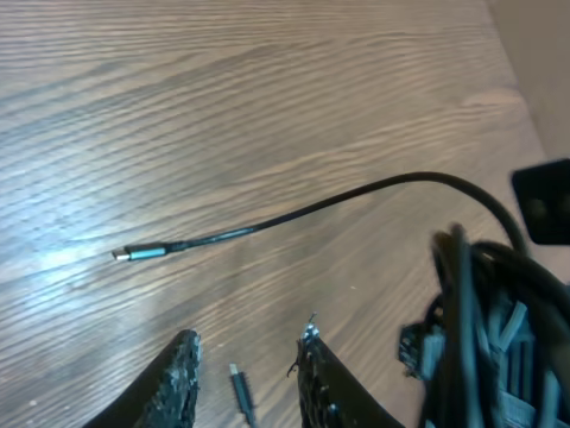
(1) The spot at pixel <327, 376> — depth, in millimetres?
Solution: 71 millimetres.
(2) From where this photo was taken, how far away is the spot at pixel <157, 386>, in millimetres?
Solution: 63 millimetres.
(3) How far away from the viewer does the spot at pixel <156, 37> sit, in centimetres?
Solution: 31.6 centimetres.
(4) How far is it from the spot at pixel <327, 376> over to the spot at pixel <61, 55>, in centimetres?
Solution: 29.6 centimetres.
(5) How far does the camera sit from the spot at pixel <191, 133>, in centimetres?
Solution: 31.8 centimetres.
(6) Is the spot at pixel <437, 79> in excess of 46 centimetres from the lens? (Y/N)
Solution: Y.
